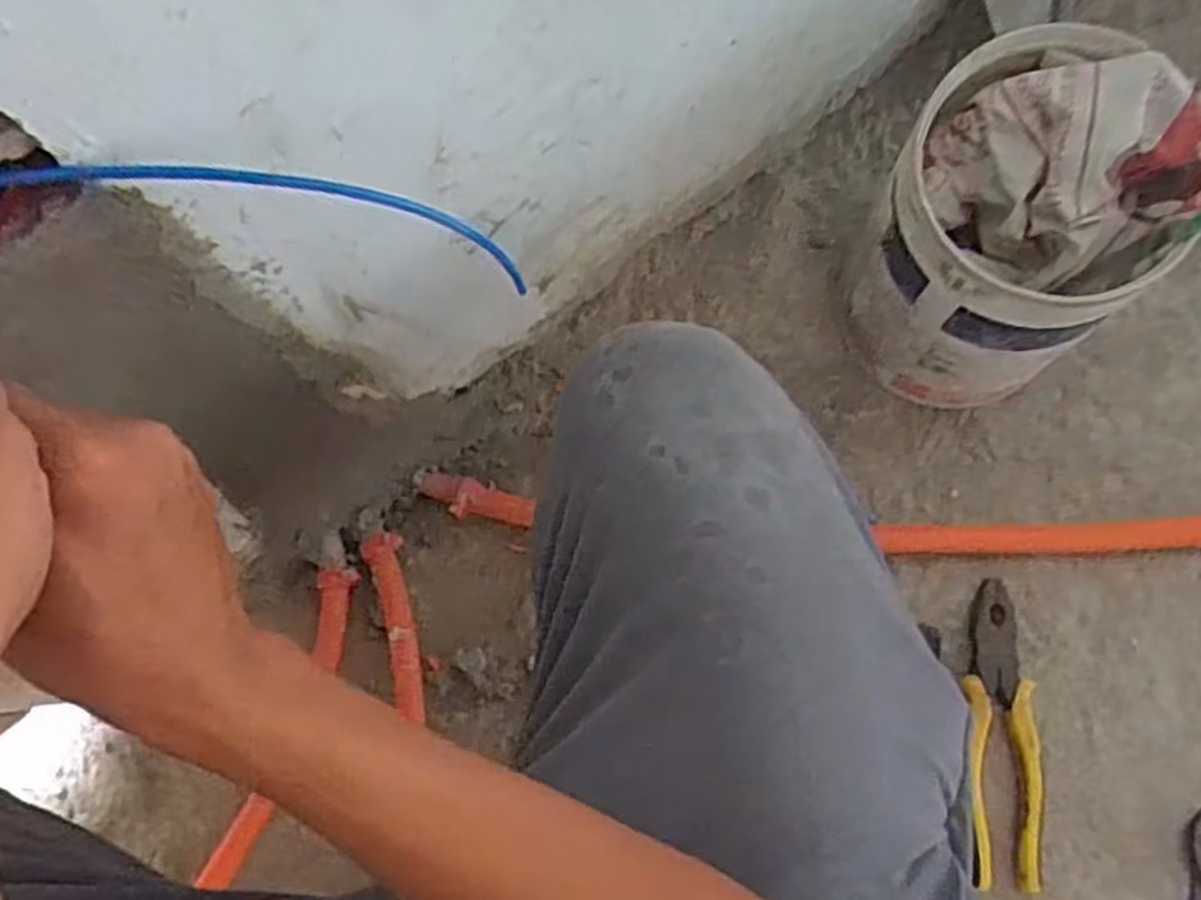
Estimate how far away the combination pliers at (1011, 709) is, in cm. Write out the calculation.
Edges: (997, 578), (1019, 891)
Actual span across the line of sight ≈ 22.5 cm
Span in pixels = √((1019 − 997)² + (891 − 578)²) = 314 px
Focal length ≈ 920 px
Depth = focal length × actual span / span in pixels = 920 × 22.5 / 314 = 65.9 cm
